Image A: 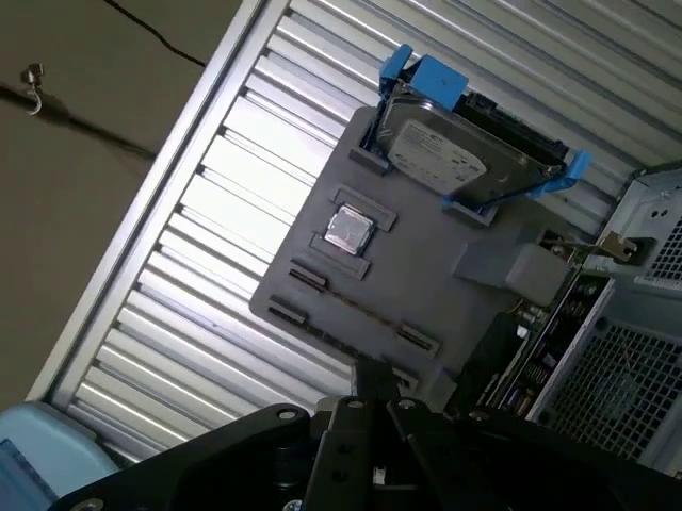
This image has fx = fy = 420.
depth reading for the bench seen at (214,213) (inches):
15
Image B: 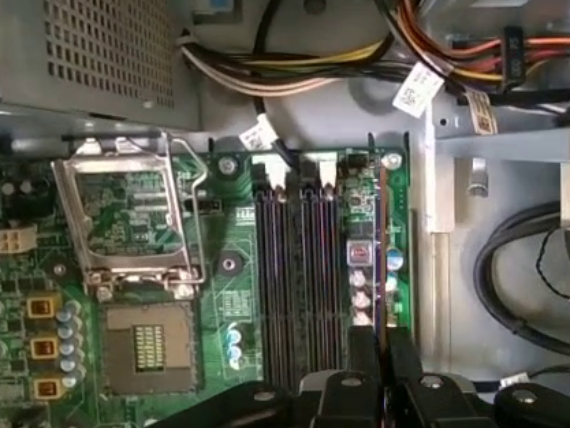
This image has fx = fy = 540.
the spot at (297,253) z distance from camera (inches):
9
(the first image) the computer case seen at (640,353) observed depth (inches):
10
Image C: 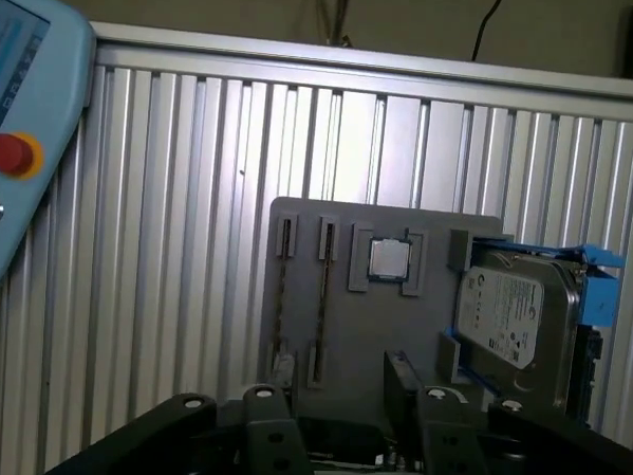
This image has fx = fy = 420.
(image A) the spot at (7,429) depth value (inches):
14
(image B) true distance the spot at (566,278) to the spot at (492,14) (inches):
5
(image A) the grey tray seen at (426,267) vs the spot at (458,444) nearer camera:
spot at (458,444)
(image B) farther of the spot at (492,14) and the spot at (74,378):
spot at (74,378)
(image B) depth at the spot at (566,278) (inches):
10
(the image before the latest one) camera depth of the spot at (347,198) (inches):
9
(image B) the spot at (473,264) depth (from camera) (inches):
10
